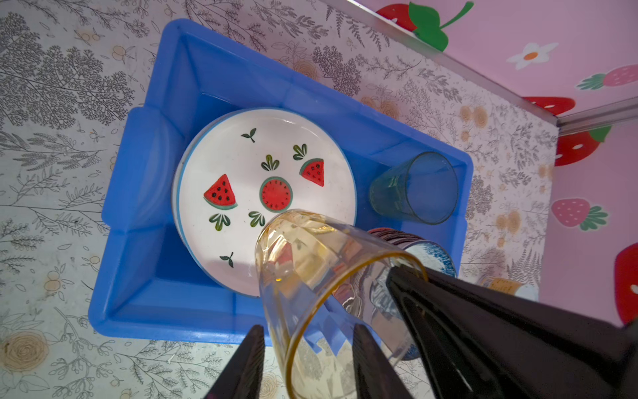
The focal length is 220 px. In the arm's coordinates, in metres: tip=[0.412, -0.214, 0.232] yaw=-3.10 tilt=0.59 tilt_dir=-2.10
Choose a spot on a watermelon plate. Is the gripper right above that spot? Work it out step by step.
Watermelon plate: pixel (242, 165)
Going straight down, the gripper lands at: (255, 258)
Gap right in the image ~ -0.016 m
Gap up in the image ~ 0.102 m
Image right, in the arm's axes = (cos(yaw), sin(yaw)) = (cos(-3.10), sin(-3.10)) = (-0.999, -0.042)
Image up, in the arm's axes = (-sin(yaw), cos(yaw)) = (0.042, -0.999)
Move = gap right * image right + gap up * image up = -0.016 * (-0.999, -0.042) + 0.102 * (0.042, -0.999) = (0.020, -0.101) m
Goal = tip + move = (0.412, -0.214) + (0.020, -0.101) = (0.432, -0.315) m
Distance to move = sqrt(0.020**2 + (-0.101)**2) = 0.103 m
Lined up (within 0.02 m)? 0.103 >= 0.02, so no
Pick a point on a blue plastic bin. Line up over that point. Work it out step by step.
Blue plastic bin: pixel (145, 207)
Going straight down, the gripper lands at: (255, 258)
Gap right in the image ~ -0.098 m
Gap up in the image ~ 0.055 m
Image right, in the arm's axes = (cos(yaw), sin(yaw)) = (cos(-3.10), sin(-3.10)) = (-0.999, -0.042)
Image up, in the arm's axes = (-sin(yaw), cos(yaw)) = (0.042, -0.999)
Move = gap right * image right + gap up * image up = -0.098 * (-0.999, -0.042) + 0.055 * (0.042, -0.999) = (0.100, -0.051) m
Goal = tip + move = (0.412, -0.214) + (0.100, -0.051) = (0.512, -0.265) m
Distance to move = sqrt(0.100**2 + (-0.051)**2) = 0.112 m
Lined up already (within 0.02 m)? 0.112 >= 0.02, so no
